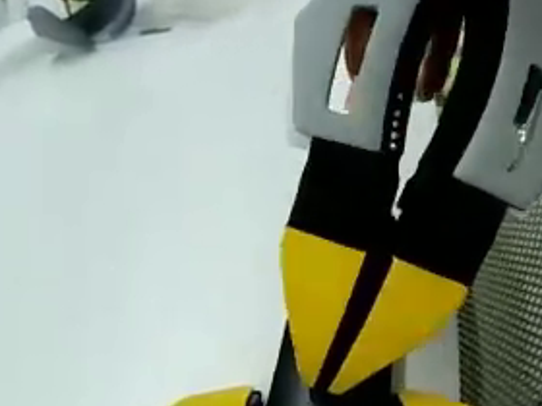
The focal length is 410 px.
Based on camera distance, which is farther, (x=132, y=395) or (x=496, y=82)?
(x=132, y=395)

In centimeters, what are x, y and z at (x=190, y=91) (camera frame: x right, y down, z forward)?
(-7.2, -9.5, 34.3)

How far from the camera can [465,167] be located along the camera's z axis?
0.08 meters

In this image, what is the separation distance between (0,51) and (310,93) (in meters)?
0.85

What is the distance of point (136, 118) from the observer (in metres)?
0.31

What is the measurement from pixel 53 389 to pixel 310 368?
0.11 meters

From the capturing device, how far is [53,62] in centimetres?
49.6

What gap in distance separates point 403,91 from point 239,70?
308 mm

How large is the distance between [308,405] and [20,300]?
5.93 inches

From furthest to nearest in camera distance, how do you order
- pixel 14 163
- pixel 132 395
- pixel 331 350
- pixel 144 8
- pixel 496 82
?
pixel 144 8 > pixel 14 163 > pixel 132 395 > pixel 331 350 > pixel 496 82

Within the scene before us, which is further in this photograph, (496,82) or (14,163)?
(14,163)

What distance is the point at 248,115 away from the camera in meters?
0.30

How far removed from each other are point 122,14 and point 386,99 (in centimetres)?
55.3

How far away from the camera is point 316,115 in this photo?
88mm

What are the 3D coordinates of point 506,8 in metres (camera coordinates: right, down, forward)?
(0.053, -0.046, 0.076)

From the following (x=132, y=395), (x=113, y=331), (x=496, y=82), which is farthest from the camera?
(x=113, y=331)

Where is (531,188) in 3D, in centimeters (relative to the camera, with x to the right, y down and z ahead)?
(6.0, -0.3, 8.1)

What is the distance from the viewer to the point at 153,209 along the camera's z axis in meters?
0.22

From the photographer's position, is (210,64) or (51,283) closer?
(51,283)

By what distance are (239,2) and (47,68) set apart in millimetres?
346

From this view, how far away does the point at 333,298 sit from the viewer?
0.10 metres

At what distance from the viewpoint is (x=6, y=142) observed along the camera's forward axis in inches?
12.31

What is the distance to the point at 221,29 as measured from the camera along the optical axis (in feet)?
1.67
